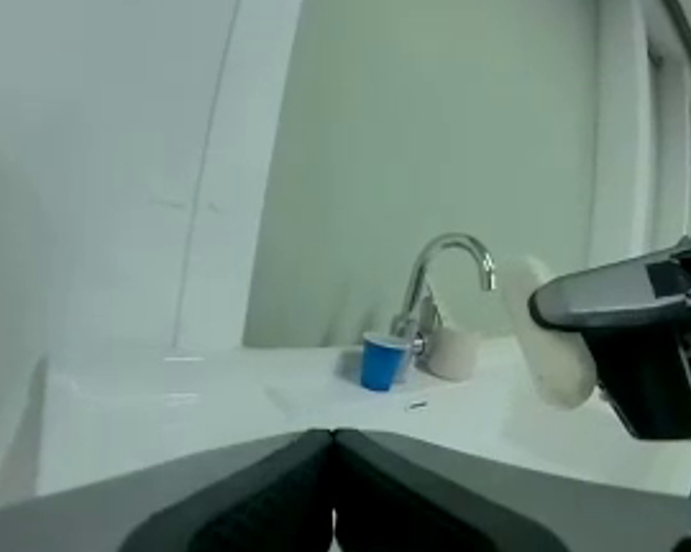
Prompt: Is the surface at (551,203) nearer to the point the photo was taken from than the surface at (392,221)?
Response: no

Prompt: How do the surface at (14,443) and the surface at (643,116) compare, which is closer to the camera?
Response: the surface at (14,443)

Prompt: Which would the camera see as farther away: the surface at (592,325) or the surface at (541,198)?
Response: the surface at (541,198)

